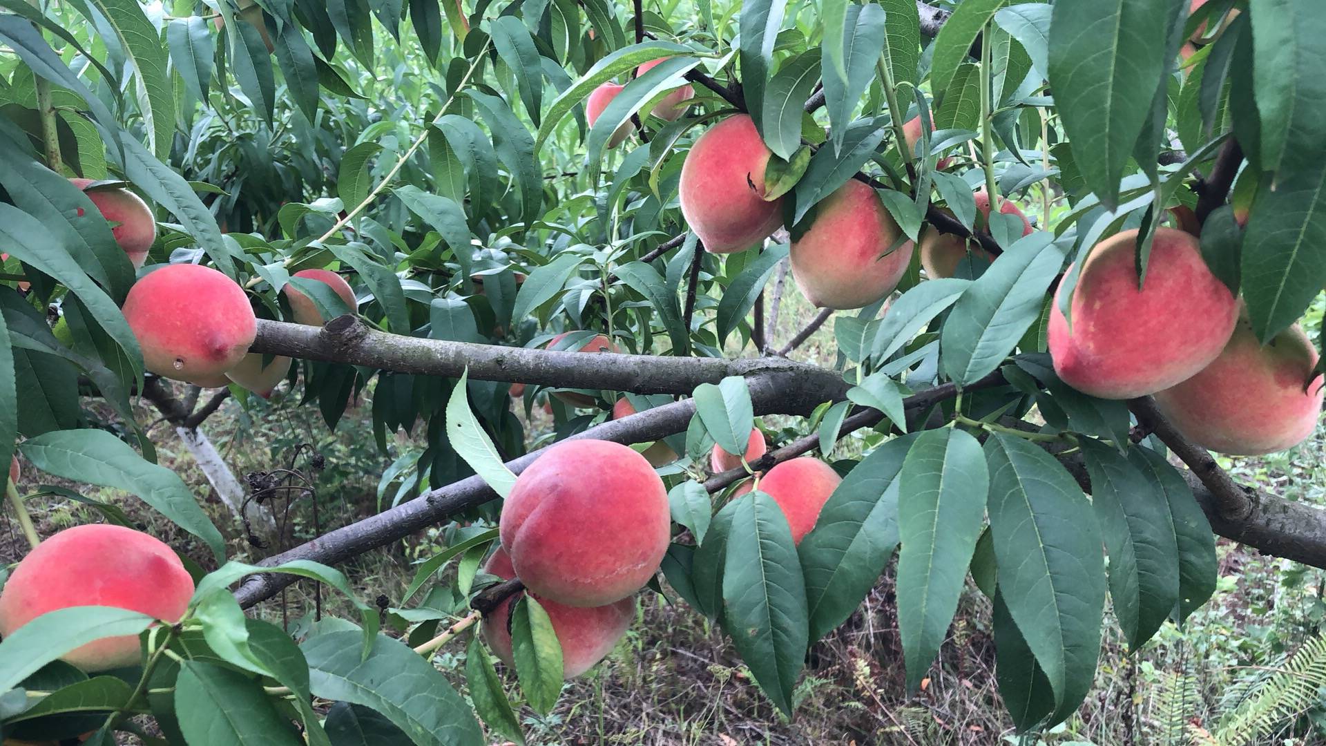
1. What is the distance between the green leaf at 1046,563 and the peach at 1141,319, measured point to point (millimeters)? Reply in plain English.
The green leaf at 1046,563 and the peach at 1141,319 sit about 111 millimeters from each other.
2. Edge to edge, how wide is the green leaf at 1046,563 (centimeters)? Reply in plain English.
The true width of the green leaf at 1046,563 is 4.3 centimeters.
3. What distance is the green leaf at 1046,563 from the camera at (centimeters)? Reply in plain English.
The green leaf at 1046,563 has a depth from the camera of 40.2 centimeters.
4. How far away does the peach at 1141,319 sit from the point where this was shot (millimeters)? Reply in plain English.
The z-distance from the camera to the peach at 1141,319 is 413 millimeters.
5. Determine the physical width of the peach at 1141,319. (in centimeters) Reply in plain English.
The peach at 1141,319 has a width of 7.9 centimeters.
